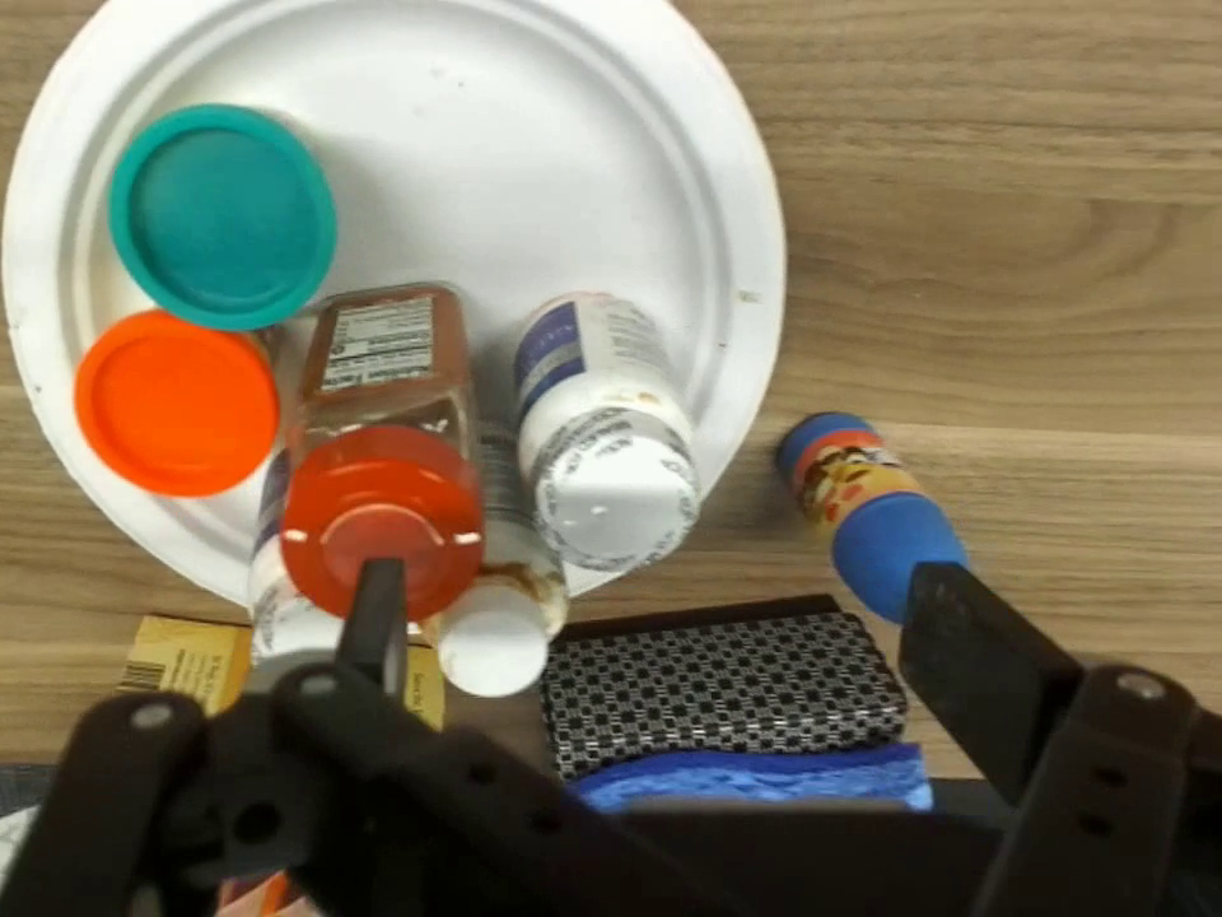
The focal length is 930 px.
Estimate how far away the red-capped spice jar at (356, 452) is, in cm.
20.8
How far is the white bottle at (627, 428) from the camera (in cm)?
22.8
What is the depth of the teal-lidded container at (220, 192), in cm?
20.7
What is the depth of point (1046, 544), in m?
0.341
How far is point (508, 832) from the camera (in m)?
0.084
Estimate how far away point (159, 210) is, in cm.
21.3
